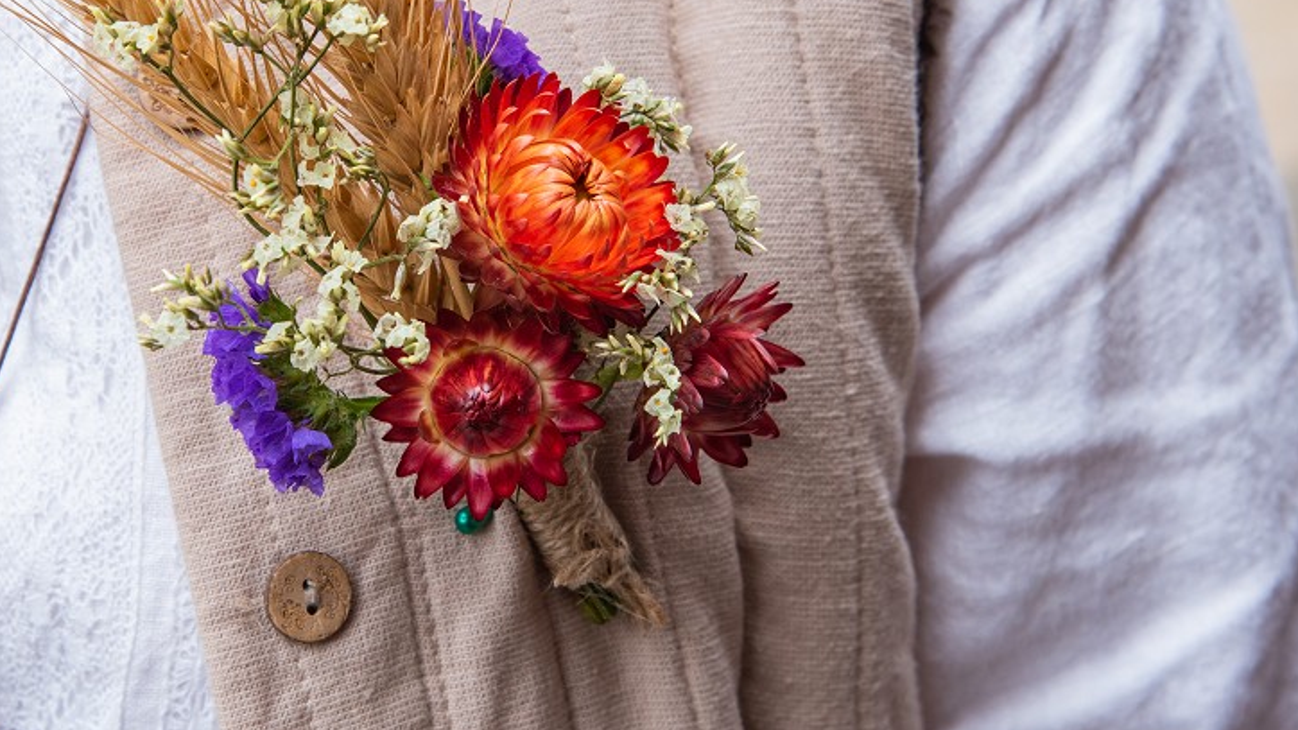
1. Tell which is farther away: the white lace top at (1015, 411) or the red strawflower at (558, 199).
white lace top
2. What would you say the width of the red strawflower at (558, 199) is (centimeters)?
4.5
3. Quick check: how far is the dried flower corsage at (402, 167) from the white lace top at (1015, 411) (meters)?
0.175
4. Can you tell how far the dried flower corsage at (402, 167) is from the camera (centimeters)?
33.3
